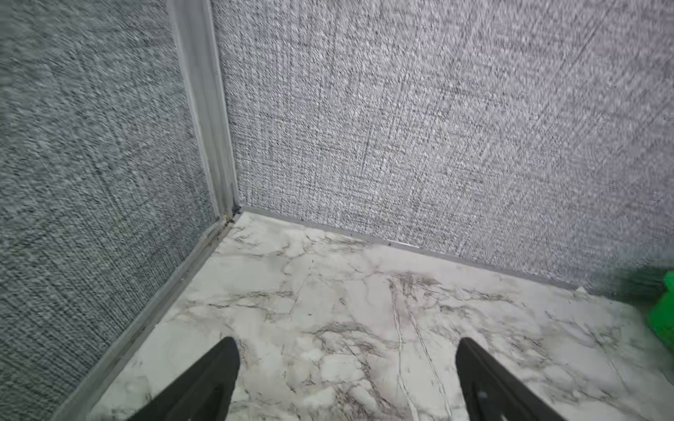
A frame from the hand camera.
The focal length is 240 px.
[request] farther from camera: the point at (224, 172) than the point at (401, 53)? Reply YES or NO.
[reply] YES
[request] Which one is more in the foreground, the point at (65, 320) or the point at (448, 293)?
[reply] the point at (65, 320)
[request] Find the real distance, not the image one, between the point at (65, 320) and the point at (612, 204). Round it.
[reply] 84 cm
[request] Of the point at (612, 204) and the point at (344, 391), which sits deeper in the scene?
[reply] the point at (612, 204)
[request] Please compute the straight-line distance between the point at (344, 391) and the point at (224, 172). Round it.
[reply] 43 cm
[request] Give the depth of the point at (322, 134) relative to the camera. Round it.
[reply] 44 cm
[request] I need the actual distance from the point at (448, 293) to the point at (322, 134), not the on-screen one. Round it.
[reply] 37 cm
